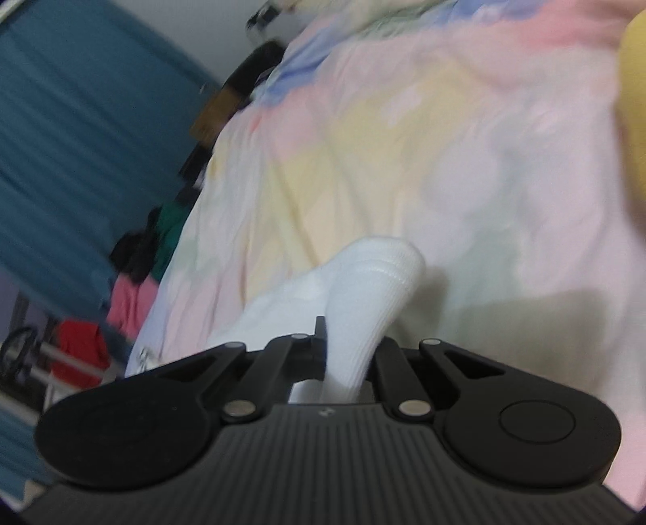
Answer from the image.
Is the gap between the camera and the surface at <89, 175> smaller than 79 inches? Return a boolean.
true
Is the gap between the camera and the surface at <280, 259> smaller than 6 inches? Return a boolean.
false
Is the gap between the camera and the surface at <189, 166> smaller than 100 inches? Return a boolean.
true
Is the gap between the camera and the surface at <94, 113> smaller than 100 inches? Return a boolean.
true
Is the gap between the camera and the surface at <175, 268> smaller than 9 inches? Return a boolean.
false
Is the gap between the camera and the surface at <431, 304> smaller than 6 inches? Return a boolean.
false
